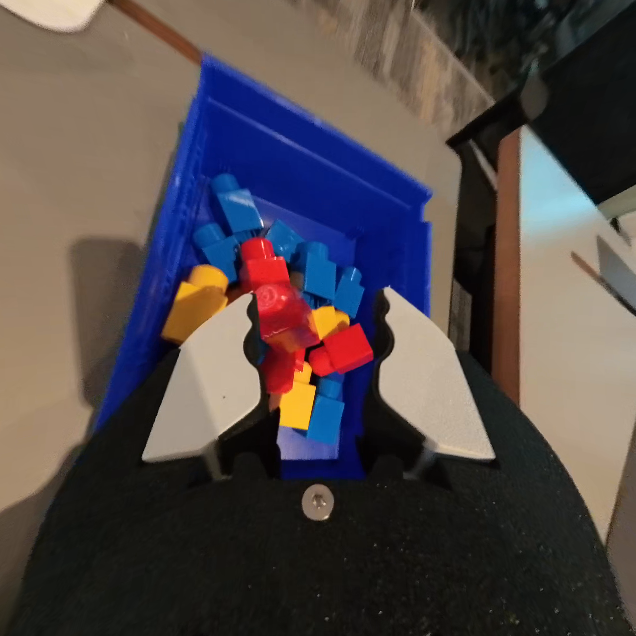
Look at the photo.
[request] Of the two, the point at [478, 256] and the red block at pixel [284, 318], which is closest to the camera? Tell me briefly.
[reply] The red block at pixel [284, 318] is closer.
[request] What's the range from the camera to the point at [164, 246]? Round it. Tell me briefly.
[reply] Around 6in.
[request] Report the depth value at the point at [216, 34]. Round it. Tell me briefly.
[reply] It's 11in away.
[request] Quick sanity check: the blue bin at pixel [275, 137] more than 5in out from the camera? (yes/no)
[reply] yes
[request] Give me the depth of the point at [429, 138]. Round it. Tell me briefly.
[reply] Looks like 18in.
